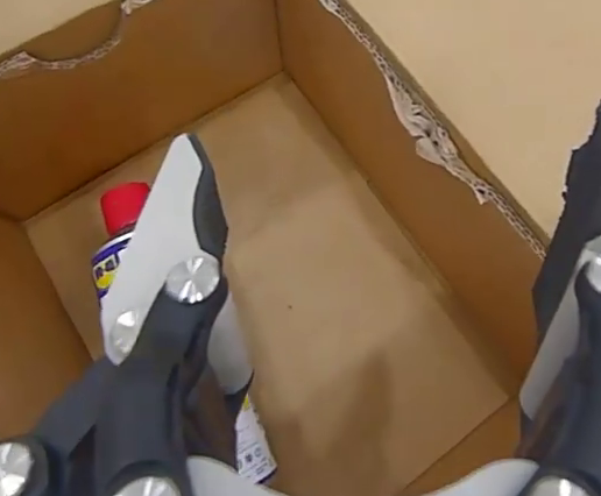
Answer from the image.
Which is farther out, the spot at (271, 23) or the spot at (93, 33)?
the spot at (271, 23)
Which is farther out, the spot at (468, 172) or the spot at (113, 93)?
the spot at (113, 93)
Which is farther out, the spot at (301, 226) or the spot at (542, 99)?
the spot at (301, 226)
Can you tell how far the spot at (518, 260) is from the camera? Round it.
27 cm
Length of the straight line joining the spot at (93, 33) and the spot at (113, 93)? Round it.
6 cm
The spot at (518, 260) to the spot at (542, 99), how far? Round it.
8 cm
